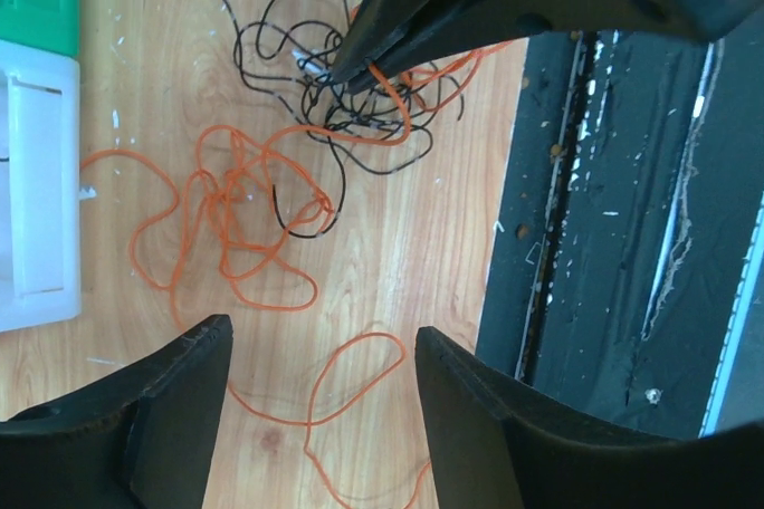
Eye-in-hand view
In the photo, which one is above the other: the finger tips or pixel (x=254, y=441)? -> the finger tips
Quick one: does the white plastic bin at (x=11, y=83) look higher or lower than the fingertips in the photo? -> higher
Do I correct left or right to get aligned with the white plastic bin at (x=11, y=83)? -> left
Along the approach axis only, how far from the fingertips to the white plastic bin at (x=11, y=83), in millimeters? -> 103
